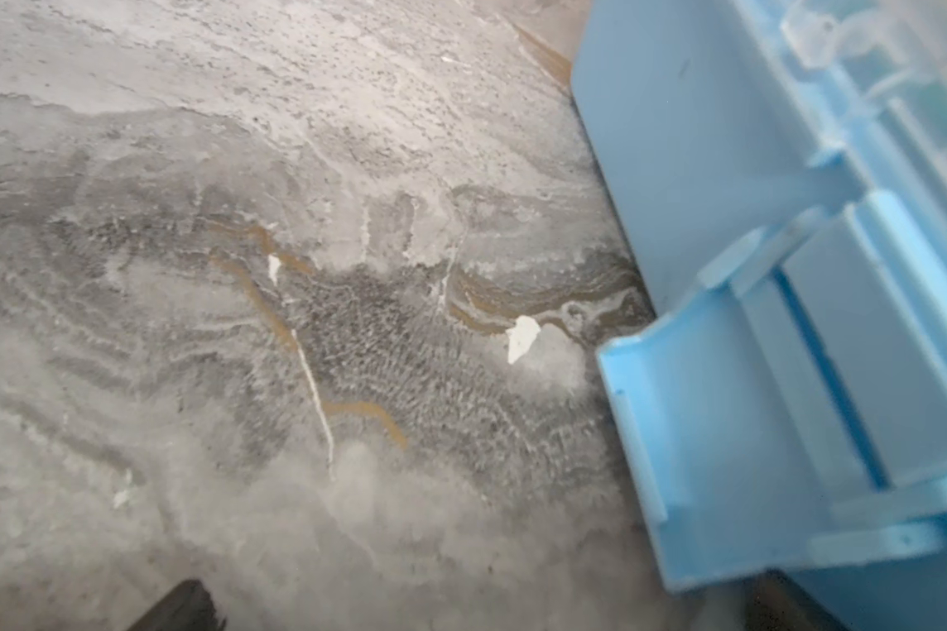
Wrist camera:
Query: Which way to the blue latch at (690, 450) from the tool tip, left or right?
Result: right
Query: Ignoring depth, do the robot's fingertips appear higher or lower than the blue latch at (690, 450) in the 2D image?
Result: lower
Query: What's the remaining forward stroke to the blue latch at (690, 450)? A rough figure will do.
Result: 2 centimetres
